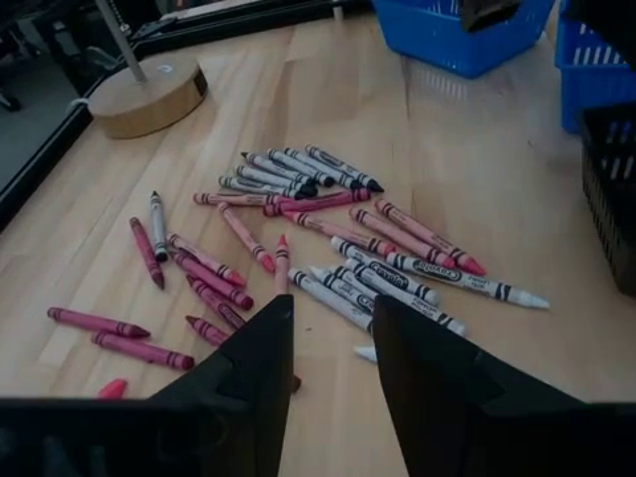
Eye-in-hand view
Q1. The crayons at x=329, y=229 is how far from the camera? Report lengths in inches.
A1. 12.0 in.

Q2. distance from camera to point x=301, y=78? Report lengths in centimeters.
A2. 48.5 cm.

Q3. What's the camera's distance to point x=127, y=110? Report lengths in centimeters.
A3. 45.1 cm.

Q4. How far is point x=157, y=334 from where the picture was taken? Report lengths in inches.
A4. 10.8 in.

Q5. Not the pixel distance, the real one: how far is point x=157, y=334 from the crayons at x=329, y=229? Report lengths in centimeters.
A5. 13.5 cm.

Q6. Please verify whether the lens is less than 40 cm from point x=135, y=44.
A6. Nope.

